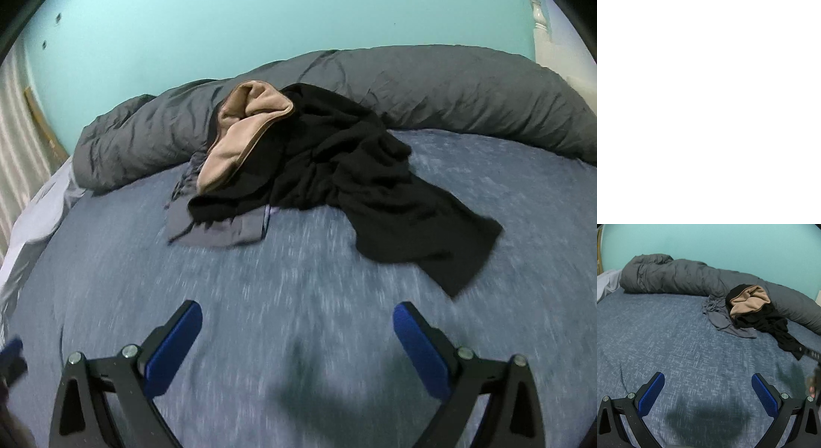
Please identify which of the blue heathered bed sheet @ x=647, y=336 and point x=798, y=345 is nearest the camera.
the blue heathered bed sheet @ x=647, y=336

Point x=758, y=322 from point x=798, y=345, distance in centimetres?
23.8 cm

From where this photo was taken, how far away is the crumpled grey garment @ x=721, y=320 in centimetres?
39.7 cm

